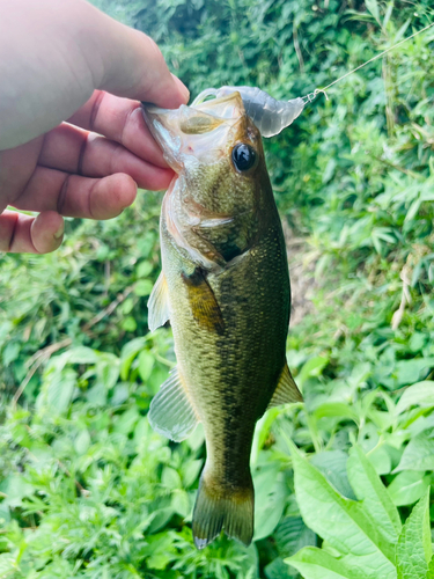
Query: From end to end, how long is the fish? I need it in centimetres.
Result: Roughly 22.3 cm at its longest.
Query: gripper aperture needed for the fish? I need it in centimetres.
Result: 7.1 cm, roughly.
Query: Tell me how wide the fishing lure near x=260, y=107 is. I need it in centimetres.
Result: It's about 1.8 cm across.
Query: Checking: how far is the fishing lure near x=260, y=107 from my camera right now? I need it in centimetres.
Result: Around 26.0 cm.
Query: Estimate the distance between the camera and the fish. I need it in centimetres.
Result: Estimated at 26.3 cm.
